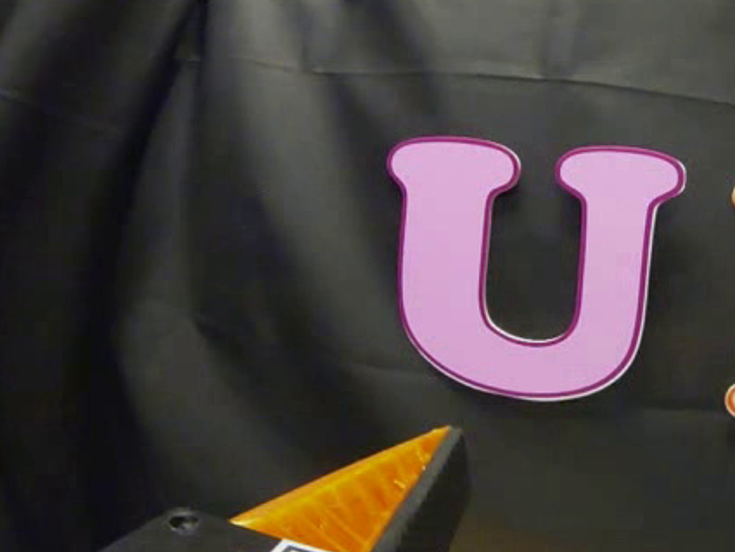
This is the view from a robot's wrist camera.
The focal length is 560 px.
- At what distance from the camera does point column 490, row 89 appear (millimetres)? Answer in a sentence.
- Looking through the camera, point column 490, row 89 is about 558 millimetres away.
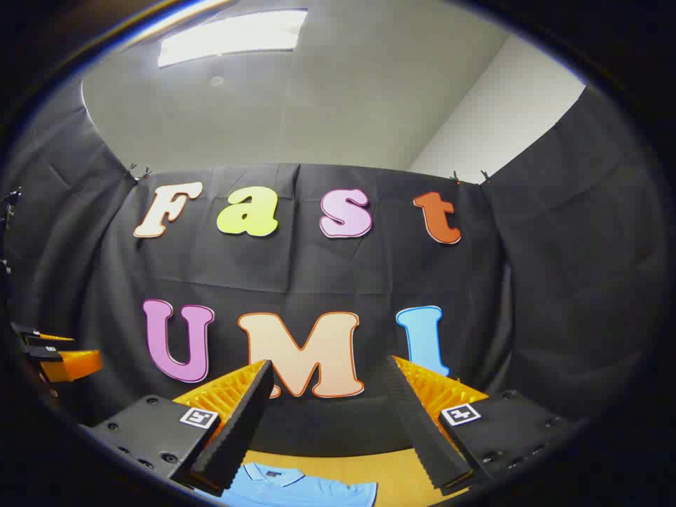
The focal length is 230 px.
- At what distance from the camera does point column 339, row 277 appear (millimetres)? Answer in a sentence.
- Looking through the camera, point column 339, row 277 is about 694 millimetres away.
